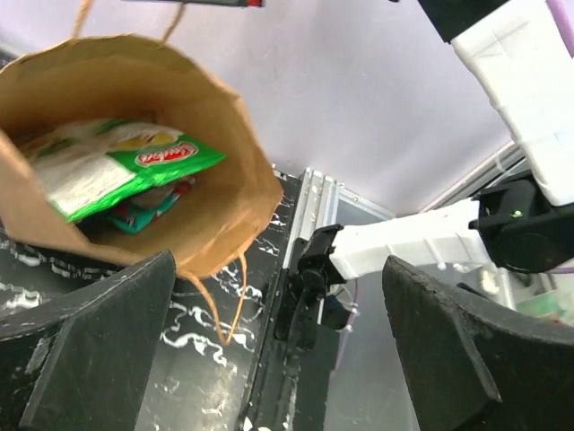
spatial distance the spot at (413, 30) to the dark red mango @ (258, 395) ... Not in view.
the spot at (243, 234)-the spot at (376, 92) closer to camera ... The spot at (243, 234).
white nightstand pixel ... Not in frame.
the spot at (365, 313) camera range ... 0.645 m.
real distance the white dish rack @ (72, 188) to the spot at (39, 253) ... White dish rack not visible.
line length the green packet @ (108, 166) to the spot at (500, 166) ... 0.648 m.
